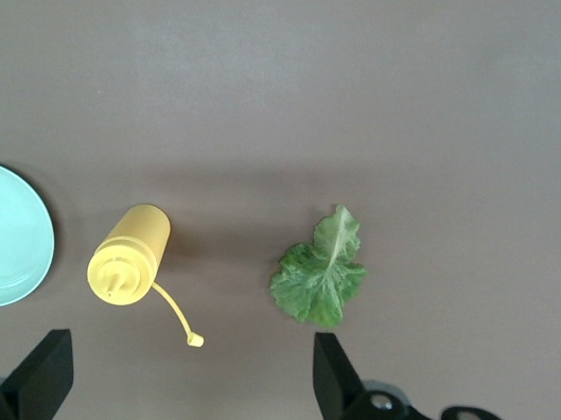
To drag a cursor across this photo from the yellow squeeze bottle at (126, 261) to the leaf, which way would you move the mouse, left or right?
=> right
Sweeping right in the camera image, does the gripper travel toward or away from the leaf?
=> toward
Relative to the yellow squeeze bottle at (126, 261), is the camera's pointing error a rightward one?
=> yes
